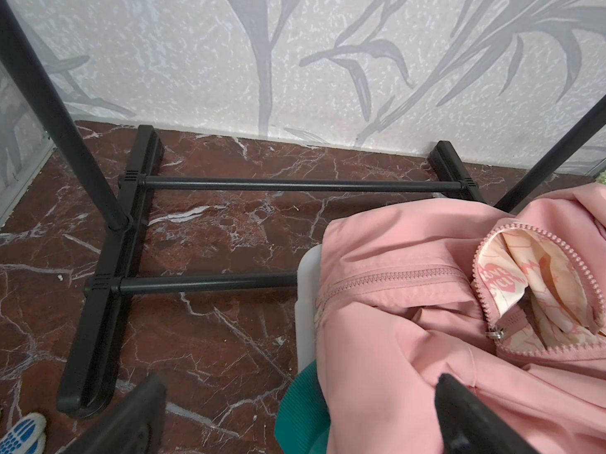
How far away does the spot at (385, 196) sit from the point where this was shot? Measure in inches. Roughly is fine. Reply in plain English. In this image, the depth of the spot at (385, 196) is roughly 20 inches.
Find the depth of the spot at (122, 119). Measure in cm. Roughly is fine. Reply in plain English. The z-distance from the camera to the spot at (122, 119) is 54 centimetres.
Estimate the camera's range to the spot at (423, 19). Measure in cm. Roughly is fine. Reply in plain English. The spot at (423, 19) is at a depth of 44 centimetres.
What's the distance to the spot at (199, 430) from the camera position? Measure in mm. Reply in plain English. The distance from the camera to the spot at (199, 430) is 277 millimetres.
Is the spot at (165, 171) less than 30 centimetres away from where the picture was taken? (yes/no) no
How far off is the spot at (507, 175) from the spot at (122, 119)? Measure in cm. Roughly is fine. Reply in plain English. As the crow flies, the spot at (122, 119) to the spot at (507, 175) is 80 centimetres.
